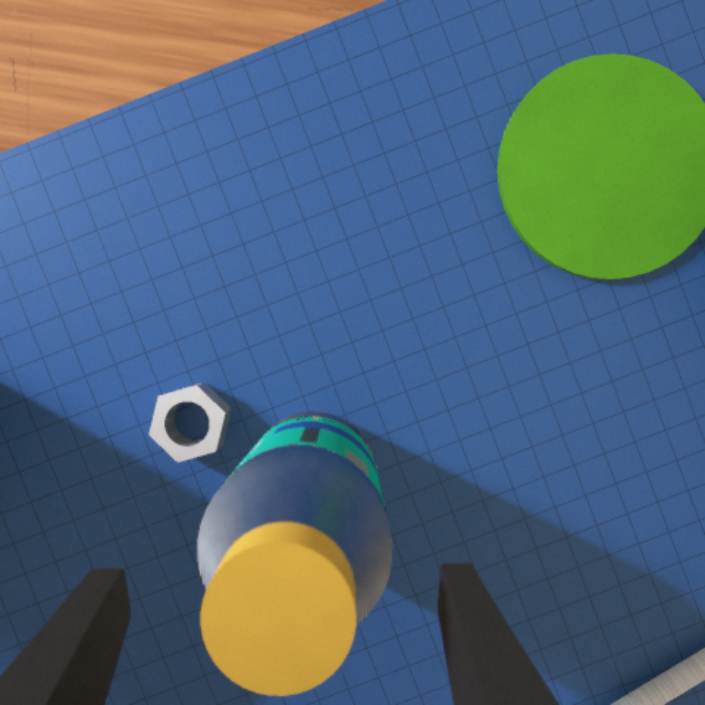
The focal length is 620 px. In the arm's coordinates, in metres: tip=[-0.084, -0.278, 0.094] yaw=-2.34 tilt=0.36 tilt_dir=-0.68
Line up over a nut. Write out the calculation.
Nut: at (172, 434)
Spot straight below the gripper: (295, 544)
Gap right in the image ≈ -0.052 m
Gap up in the image ≈ 0.019 m
Image right, in the arm's axes = (cos(yaw), sin(yaw)) = (cos(-2.34), sin(-2.34)) = (-0.696, -0.718)
Image up, in the arm's axes = (-sin(yaw), cos(yaw)) = (0.718, -0.696)
Move = gap right * image right + gap up * image up = -0.052 * (-0.696, -0.718) + 0.019 * (0.718, -0.696) = (0.050, 0.024) m
Goal = tip + move = (-0.084, -0.278) + (0.050, 0.024) = (-0.034, -0.254) m
Distance to move = sqrt(0.050^2 + 0.024^2) = 0.055 m
Lined up to begin with (within 0.02 m)? 0.055 >= 0.02, so no
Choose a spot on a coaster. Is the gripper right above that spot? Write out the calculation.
Coaster: at (610, 166)
Spot straight below the gripper: (295, 544)
Gap right in the image ≈ 0.114 m
Gap up in the image ≈ 0.120 m
Image right, in the arm's axes = (cos(yaw), sin(yaw)) = (cos(-2.34), sin(-2.34)) = (-0.696, -0.718)
Image up, in the arm's axes = (-sin(yaw), cos(yaw)) = (0.718, -0.696)
Move = gap right * image right + gap up * image up = 0.114 * (-0.696, -0.718) + 0.120 * (0.718, -0.696) = (0.007, -0.165) m
Goal = tip + move = (-0.084, -0.278) + (0.007, -0.165) = (-0.077, -0.443) m
Distance to move = sqrt(0.007^2 + (-0.165)^2) = 0.165 m
Lined up (within 0.02 m)? 0.165 >= 0.02, so no
